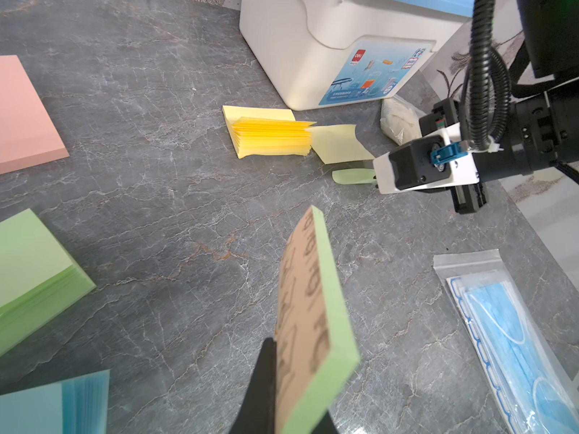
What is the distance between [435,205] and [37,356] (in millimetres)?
488

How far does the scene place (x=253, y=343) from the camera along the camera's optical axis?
212 millimetres

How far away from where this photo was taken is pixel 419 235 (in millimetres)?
359

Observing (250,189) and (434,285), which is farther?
(434,285)

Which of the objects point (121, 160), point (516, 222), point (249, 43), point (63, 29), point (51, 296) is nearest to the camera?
point (51, 296)

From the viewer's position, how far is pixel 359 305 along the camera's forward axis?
0.884 feet

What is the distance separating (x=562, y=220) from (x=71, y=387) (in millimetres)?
804

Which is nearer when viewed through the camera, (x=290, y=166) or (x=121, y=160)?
(x=121, y=160)

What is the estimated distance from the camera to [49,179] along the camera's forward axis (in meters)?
0.201

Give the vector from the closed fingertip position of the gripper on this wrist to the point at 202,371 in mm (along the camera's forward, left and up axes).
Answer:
(93, 66, -64)

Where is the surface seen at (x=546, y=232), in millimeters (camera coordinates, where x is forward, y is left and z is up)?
(548, -565, -31)

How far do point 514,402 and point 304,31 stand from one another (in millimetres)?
470

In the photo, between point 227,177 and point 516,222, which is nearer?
point 227,177

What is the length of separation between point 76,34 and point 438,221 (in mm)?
537

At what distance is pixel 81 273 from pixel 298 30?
1.039 ft

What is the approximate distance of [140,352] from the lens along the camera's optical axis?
17.8 centimetres

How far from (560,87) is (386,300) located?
0.749ft

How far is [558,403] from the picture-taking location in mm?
298

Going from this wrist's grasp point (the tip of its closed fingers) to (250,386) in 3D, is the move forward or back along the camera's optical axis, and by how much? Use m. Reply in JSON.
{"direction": "back", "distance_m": 0.027}

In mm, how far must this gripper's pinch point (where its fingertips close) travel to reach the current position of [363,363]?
187

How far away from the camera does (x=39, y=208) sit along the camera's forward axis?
0.190 m

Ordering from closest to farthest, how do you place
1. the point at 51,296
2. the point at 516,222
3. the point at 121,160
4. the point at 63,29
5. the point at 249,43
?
the point at 51,296
the point at 121,160
the point at 63,29
the point at 249,43
the point at 516,222

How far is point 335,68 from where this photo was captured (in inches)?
12.51

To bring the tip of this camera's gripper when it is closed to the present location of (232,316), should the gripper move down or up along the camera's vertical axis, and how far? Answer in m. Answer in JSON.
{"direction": "down", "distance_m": 0.033}

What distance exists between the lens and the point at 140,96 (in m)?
0.270

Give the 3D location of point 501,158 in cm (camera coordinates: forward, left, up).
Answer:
(21.5, -18.4, 4.7)

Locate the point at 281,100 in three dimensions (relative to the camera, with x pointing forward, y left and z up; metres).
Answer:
(0.365, 0.013, 0.166)
